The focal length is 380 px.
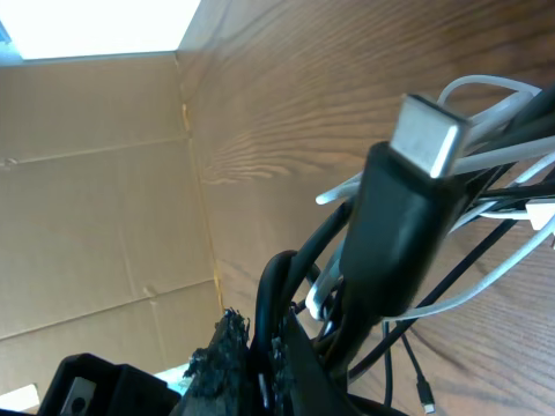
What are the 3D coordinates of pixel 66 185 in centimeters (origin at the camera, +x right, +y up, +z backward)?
(-49.3, 5.3, -83.6)

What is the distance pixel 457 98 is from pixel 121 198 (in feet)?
2.63

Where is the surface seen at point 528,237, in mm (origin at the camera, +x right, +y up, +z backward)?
(156, -18, -246)

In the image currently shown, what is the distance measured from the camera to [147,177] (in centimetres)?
91.3

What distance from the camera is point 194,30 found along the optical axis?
0.76 m

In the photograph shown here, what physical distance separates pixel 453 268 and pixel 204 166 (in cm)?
69.3

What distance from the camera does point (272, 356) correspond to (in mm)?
73

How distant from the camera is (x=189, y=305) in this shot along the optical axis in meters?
0.97

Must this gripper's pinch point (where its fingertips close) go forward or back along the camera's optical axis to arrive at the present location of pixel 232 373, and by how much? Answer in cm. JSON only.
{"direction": "back", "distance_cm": 2.7}

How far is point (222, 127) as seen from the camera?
0.72 metres

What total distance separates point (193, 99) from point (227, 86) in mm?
240

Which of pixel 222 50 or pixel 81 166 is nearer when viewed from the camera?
pixel 222 50

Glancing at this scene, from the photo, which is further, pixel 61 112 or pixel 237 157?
pixel 61 112

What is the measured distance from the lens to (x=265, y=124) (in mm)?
551

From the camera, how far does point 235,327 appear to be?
0.286 feet

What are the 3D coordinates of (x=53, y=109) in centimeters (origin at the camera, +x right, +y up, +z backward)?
(-51.5, 22.8, -81.8)

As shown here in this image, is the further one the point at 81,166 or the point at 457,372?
the point at 81,166

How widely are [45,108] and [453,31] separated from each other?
0.86 metres

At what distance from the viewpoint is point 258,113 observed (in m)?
0.56

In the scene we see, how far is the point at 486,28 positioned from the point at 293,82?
0.807 ft

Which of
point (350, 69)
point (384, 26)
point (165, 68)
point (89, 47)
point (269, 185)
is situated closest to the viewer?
point (384, 26)

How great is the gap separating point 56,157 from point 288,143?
0.62 m

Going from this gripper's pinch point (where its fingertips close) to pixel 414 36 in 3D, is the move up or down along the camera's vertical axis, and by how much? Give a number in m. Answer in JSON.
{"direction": "up", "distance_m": 0.164}

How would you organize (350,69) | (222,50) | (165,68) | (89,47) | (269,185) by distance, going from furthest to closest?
1. (165,68)
2. (89,47)
3. (222,50)
4. (269,185)
5. (350,69)

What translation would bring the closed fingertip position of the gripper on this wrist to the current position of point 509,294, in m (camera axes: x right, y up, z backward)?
(0.164, -0.024, -0.170)

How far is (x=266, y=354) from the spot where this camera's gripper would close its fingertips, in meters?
0.02

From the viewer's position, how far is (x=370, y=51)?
33.2 centimetres
